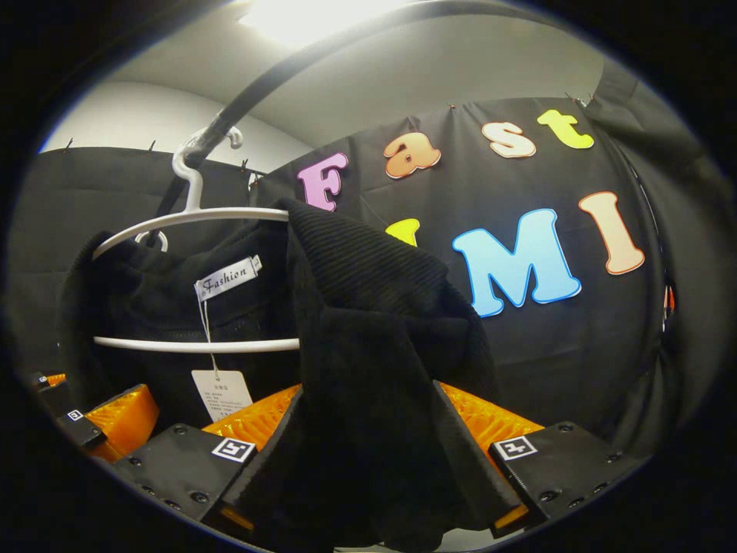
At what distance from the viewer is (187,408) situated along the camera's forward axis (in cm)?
12.2

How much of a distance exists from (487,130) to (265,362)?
105.8cm

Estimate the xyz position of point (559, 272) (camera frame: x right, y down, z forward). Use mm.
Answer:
(560, -18, 565)

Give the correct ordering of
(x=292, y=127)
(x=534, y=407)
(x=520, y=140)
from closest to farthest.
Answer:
(x=534, y=407) → (x=520, y=140) → (x=292, y=127)

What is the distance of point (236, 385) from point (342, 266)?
113 mm

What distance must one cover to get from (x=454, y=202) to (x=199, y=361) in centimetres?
82.7

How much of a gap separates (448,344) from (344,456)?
0.104 metres

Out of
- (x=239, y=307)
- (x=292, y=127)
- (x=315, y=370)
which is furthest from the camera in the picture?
(x=292, y=127)

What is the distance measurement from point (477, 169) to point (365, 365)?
0.867 m

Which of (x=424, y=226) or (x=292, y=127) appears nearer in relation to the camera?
(x=424, y=226)

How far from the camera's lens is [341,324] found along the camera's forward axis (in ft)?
0.391

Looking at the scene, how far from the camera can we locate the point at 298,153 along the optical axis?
240.3cm

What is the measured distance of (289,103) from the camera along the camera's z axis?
169.3 centimetres

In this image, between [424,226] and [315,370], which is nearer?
[315,370]

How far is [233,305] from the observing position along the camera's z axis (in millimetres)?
143

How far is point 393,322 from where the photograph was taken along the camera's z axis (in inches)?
4.85

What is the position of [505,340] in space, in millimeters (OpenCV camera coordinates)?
(399, 210, 615)

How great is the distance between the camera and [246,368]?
13.3cm

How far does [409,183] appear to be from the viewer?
85.2 centimetres

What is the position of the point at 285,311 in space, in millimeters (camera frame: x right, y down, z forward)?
(-53, 25, 147)

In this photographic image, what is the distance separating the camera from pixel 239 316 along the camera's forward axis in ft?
0.466

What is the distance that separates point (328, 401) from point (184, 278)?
5.46 inches

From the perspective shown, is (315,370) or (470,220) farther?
(470,220)
